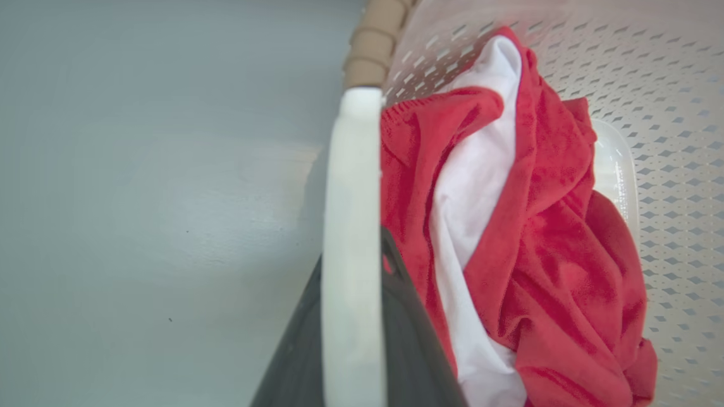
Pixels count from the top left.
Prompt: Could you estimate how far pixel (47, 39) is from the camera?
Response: 0.20m or so.

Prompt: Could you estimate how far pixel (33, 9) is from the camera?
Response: 0.19m or so.

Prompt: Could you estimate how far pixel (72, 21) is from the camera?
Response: 0.20m or so.

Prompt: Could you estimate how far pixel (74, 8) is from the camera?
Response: 0.20m or so.

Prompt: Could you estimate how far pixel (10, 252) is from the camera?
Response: 0.18m or so.

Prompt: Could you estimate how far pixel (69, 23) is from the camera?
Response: 0.20m or so.

